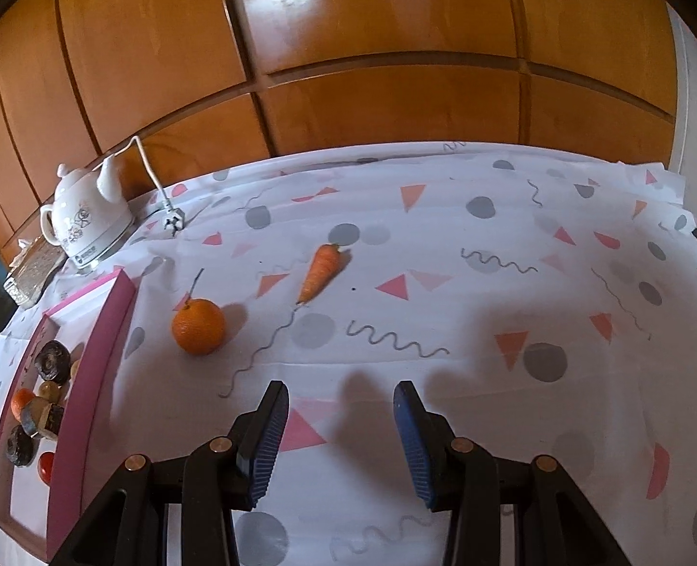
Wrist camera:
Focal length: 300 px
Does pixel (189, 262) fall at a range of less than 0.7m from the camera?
yes
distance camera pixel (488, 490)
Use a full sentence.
From where the picture was taken, pixel (488, 490) is about 5.4cm away.
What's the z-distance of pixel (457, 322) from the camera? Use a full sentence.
From the lens, pixel (457, 322) is about 18.9cm away.
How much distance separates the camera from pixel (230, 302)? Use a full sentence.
From the viewpoint of this photo, pixel (230, 302) is 23.8cm away.
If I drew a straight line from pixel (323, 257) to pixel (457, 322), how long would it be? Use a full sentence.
The 3D distance between pixel (323, 257) and pixel (457, 322) comes to 11.5cm.
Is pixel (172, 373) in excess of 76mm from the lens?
yes
